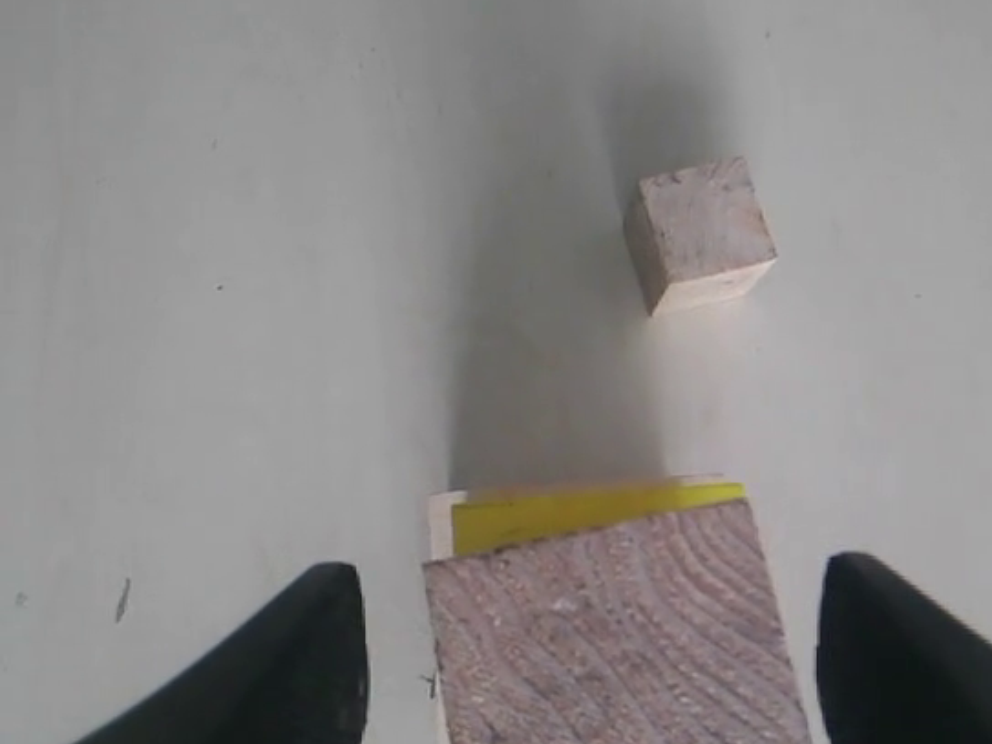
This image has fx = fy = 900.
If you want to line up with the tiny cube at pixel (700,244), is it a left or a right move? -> right
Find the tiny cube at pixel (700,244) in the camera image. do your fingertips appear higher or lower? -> lower
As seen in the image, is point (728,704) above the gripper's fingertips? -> no
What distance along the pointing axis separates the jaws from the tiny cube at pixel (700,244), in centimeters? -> approx. 19.9cm
